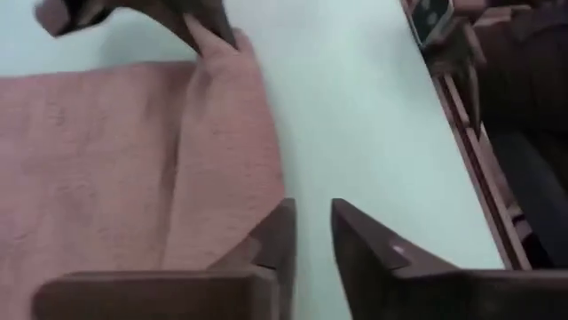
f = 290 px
> Give me the depth of the spot at [390, 250]. Measure in millimeters. Number only.
66
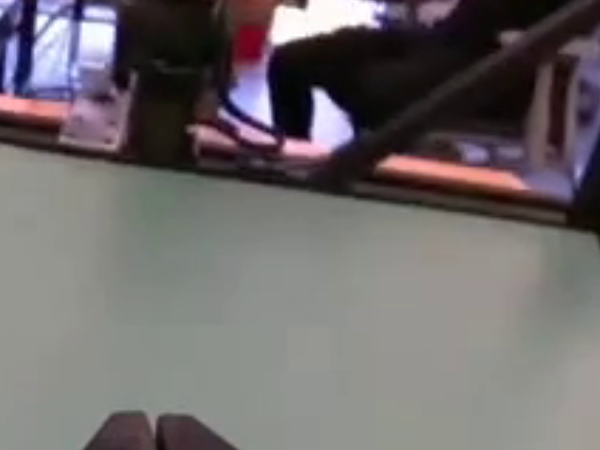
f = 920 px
> Give me the depth of the spot at [544, 35]. Measure in millimeters. Number only.
813
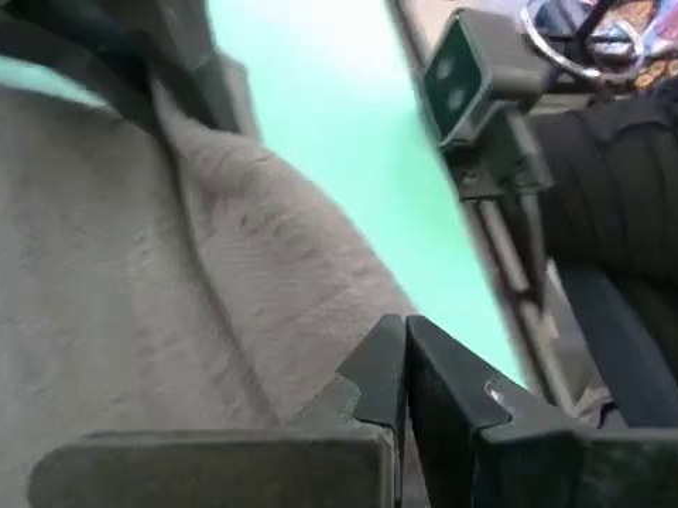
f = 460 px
> Give me the depth of the spot at [383, 390]. Measure in millimeters. Number only.
69
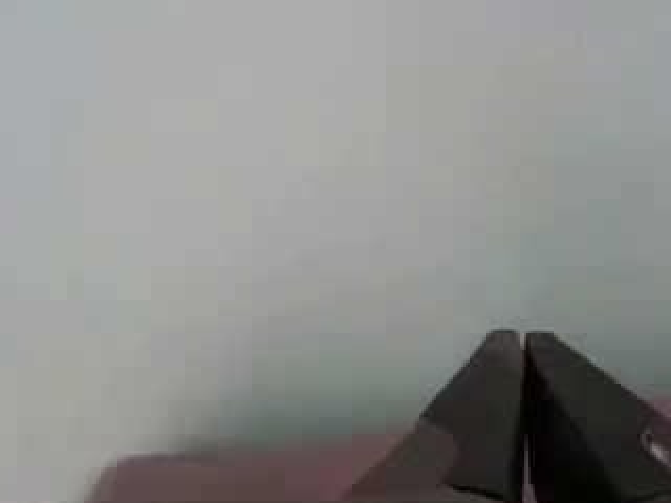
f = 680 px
> Give me the depth of the spot at [246, 254]. Measure in millimeters. Number only.
196
